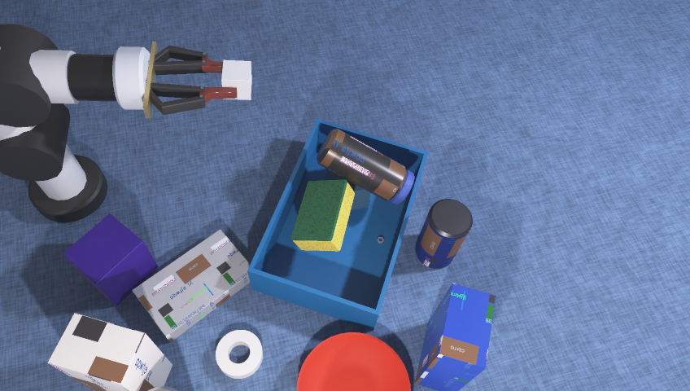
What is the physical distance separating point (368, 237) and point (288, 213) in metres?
0.140

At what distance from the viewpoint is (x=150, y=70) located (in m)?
0.710

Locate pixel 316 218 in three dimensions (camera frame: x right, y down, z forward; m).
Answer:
(-0.042, 0.035, 0.811)

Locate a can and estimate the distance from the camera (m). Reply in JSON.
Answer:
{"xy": [443, 233], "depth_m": 0.789}

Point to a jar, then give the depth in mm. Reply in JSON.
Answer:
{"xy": [364, 167], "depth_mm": 826}

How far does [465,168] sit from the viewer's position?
0.996 metres

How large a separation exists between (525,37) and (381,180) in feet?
1.914

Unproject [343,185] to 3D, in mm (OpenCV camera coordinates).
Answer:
(-2, -15, 827)

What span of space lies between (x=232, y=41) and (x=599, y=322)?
861 millimetres

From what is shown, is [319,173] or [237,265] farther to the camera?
[319,173]

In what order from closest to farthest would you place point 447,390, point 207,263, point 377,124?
point 447,390, point 207,263, point 377,124

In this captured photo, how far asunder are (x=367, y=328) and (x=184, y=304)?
0.276 meters

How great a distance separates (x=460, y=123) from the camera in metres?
1.050

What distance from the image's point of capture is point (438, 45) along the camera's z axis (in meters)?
1.154

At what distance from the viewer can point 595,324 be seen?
0.859 m

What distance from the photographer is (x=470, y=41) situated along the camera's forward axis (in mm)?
1167

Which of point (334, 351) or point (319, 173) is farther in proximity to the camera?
point (319, 173)

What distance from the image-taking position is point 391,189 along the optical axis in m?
0.839

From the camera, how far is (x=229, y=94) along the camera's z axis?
717mm
